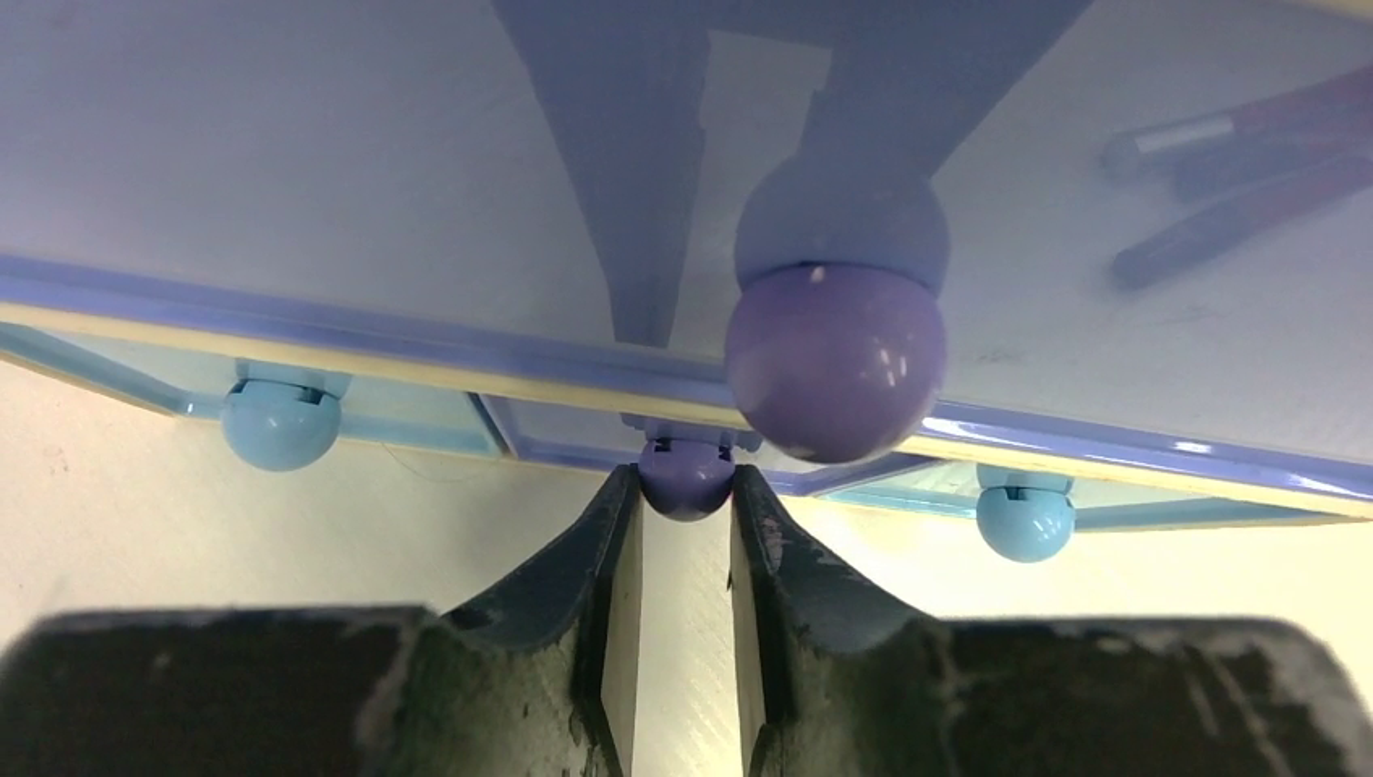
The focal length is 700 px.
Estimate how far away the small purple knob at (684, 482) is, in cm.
13.3
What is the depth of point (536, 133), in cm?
6.1
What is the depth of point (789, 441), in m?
0.072
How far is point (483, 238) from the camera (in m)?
0.074
